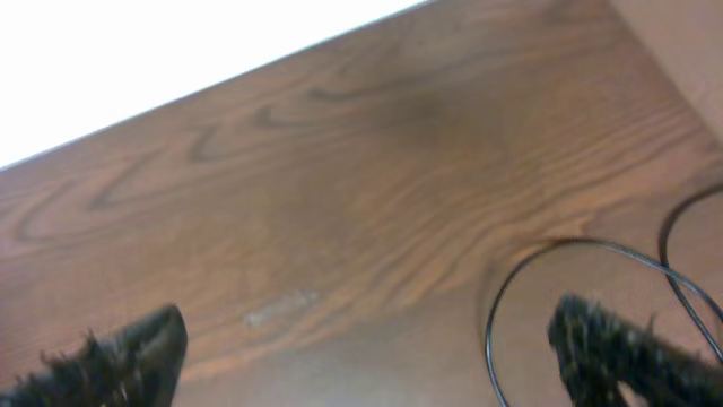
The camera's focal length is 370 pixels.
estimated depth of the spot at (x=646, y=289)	35.8cm
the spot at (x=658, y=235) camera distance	37.1cm
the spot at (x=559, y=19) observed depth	45.9cm
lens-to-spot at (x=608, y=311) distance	35.6cm
